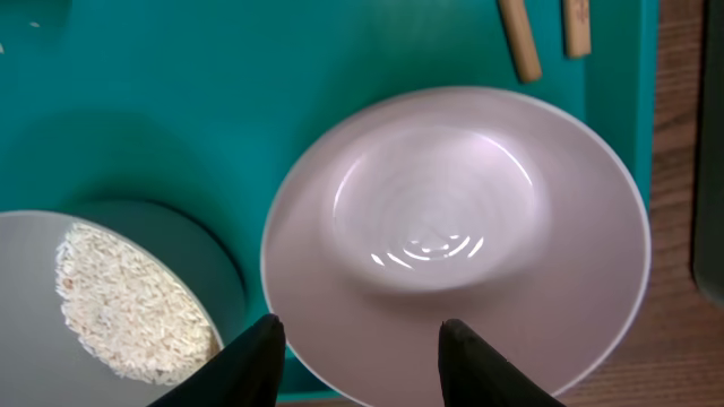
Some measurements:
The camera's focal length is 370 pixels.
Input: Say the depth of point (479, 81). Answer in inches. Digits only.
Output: 5.5
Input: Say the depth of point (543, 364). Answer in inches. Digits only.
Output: 5.2
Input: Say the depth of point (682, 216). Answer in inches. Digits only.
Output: 6.0
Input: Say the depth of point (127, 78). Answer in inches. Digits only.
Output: 6.0
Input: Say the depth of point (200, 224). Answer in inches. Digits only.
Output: 6.7
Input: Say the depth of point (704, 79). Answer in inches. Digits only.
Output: 5.3
